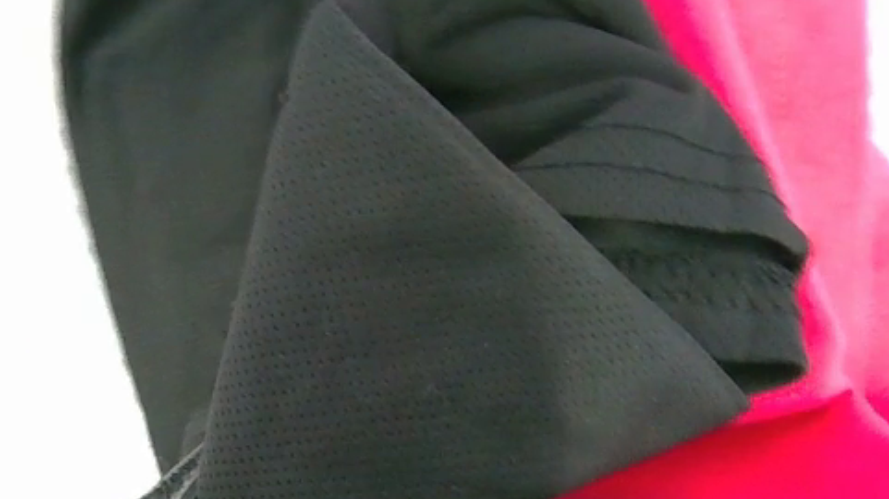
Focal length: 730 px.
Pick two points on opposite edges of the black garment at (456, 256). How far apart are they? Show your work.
Physical size ≈ 15.0 cm
Endpoints: (127, 349), (762, 170)
Size in pixels = √((762 - 127)² + (349 - 170)²) = 660 px
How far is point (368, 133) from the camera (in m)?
0.103
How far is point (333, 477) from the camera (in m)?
0.105
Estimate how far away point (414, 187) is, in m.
0.104
